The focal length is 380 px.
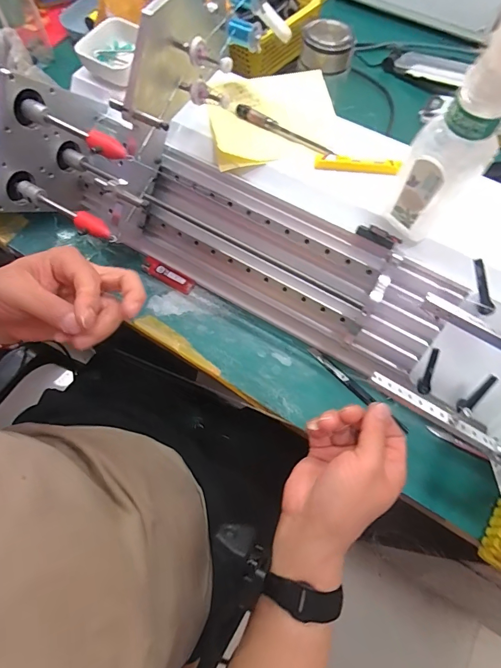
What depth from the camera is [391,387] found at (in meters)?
0.342

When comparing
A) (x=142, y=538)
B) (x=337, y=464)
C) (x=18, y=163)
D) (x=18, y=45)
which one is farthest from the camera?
(x=18, y=45)

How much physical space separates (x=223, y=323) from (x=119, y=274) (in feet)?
0.596

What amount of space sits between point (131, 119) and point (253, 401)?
33.1cm

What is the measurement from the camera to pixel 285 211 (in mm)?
425

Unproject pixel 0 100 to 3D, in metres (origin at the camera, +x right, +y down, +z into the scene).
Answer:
(-0.245, -0.229, 0.369)

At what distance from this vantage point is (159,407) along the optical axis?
602 mm

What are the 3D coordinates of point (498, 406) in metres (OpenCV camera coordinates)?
(0.257, 0.075, 0.390)

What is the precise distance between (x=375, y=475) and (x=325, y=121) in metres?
0.402

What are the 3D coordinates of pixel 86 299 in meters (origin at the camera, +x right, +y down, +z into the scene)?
(-0.128, -0.027, 0.294)

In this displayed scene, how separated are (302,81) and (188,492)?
526 millimetres

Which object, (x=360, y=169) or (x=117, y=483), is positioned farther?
(x=360, y=169)

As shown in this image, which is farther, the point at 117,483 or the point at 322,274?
the point at 322,274

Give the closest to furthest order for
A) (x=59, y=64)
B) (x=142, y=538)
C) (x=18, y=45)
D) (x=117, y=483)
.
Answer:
(x=142, y=538)
(x=117, y=483)
(x=18, y=45)
(x=59, y=64)

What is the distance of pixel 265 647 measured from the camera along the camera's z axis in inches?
11.70

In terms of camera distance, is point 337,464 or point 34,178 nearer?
point 337,464

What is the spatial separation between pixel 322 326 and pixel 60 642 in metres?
0.355

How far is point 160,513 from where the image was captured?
394mm

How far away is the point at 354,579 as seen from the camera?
3.211 ft

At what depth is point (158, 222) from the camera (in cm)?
48.2

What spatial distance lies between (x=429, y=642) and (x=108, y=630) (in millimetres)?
891

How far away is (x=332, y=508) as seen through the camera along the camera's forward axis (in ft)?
0.944

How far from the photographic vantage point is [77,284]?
29.8 centimetres
